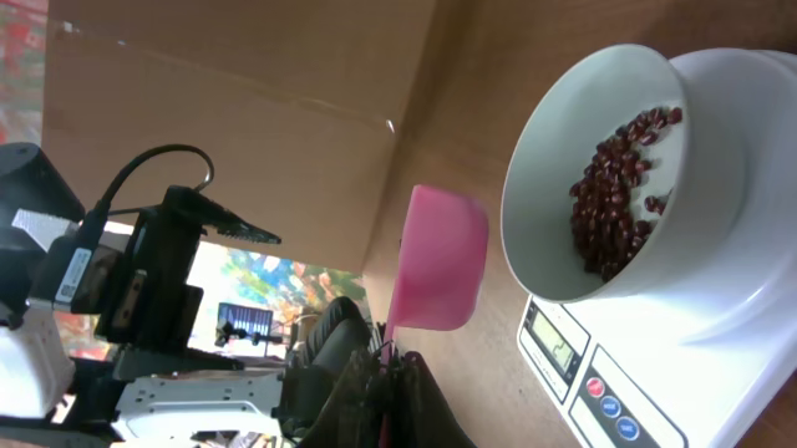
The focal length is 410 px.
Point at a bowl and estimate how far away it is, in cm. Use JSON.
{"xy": [620, 82], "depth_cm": 19.8}
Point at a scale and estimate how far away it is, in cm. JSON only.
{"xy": [663, 371], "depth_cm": 19.1}
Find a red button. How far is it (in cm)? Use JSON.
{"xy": [595, 387], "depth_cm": 23.3}
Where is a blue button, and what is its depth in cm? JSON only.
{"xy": [627, 424], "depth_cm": 20.8}
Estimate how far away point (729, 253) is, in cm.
15.8
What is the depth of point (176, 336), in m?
0.312
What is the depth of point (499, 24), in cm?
53.8
